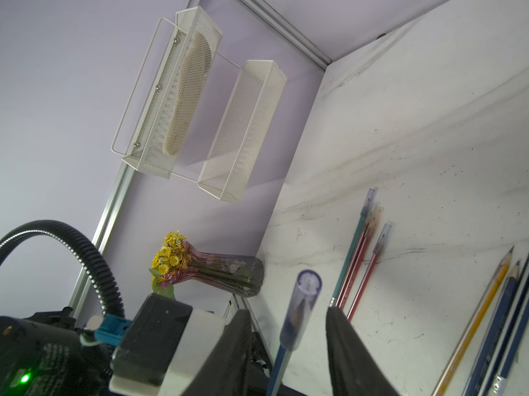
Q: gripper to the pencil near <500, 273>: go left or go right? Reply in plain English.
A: Right, no doubt.
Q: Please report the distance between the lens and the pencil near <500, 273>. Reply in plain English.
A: Around 8.6 inches.
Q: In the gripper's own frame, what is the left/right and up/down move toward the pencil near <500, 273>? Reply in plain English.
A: It's 8.2 inches right and 3.0 inches down.
